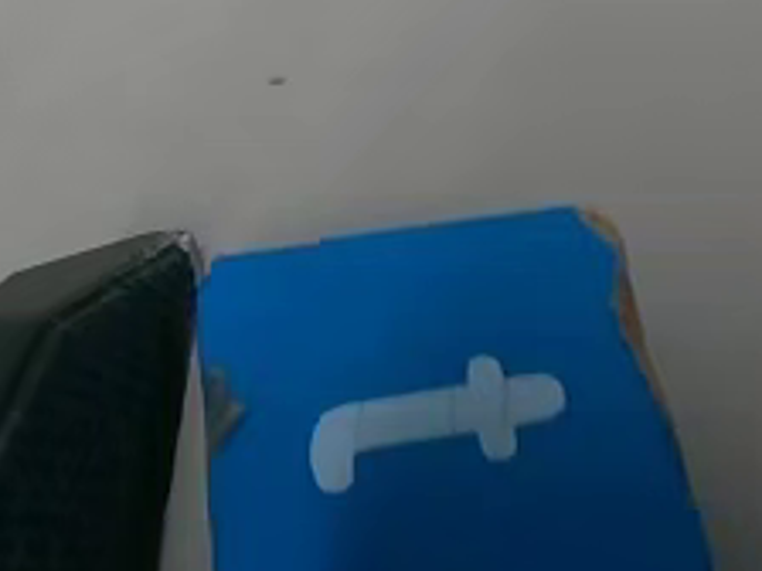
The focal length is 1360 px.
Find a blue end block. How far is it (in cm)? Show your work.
Location: (450, 480)
Endpoints: (213, 497), (666, 421)
Span in pixels = sqrt((666 - 213)**2 + (497 - 421)**2) = 459 px
Physical span ~ 2.9 cm
Depth = focal length * physical span / span in pixels = 1360 * 2.9 / 459 = 8.6 cm
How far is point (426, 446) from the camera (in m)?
0.086
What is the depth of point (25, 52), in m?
0.121
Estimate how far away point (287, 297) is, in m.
0.094
